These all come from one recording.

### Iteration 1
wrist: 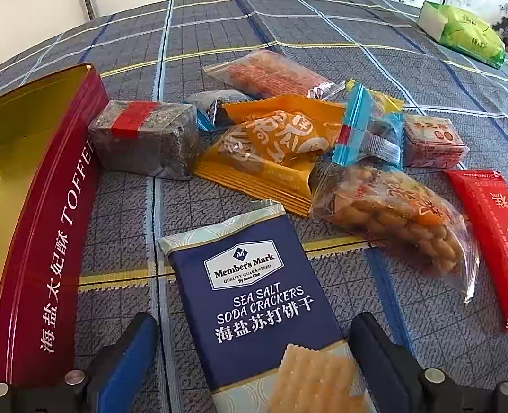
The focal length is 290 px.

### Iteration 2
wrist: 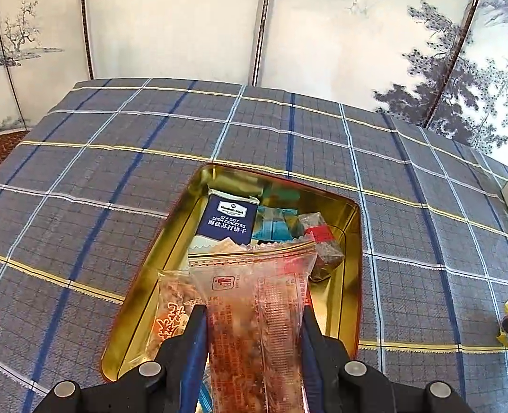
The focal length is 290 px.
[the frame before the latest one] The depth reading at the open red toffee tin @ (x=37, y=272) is 3.7 inches.
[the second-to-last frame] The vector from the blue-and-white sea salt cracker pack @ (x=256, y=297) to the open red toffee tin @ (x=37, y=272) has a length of 3.6 inches.
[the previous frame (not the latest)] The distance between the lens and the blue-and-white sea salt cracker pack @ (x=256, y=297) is 4.2 inches.
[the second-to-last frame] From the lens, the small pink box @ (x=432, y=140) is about 5.9 inches away.
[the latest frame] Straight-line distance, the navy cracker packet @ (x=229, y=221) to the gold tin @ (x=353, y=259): 5.1 inches.
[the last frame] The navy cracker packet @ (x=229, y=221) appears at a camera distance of 11.7 inches.
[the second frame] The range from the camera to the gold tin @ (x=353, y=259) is 10.6 inches.
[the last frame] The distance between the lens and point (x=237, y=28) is 24.6 inches.
